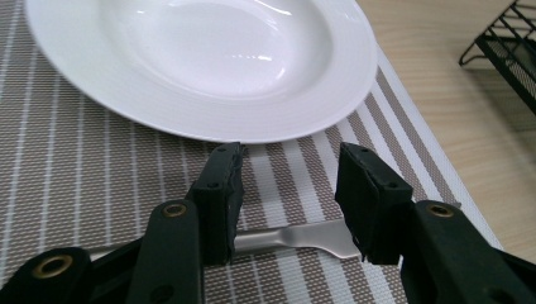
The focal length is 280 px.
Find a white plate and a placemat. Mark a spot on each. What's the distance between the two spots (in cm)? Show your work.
White plate: pixel (248, 71), depth ≈ 19.2 cm
Placemat: pixel (91, 167), depth ≈ 13.8 cm
Gap across the image ≈ 9.9 cm
Depth gap = 19.2 - 13.8 = 5.4 cm
Distance = sqrt(gap across the image^2 + depth gap^2) = sqrt(9.9^2 + 5.4^2) = 11.3 cm
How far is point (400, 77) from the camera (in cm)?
24.1
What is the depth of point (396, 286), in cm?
14.6
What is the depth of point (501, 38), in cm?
26.7
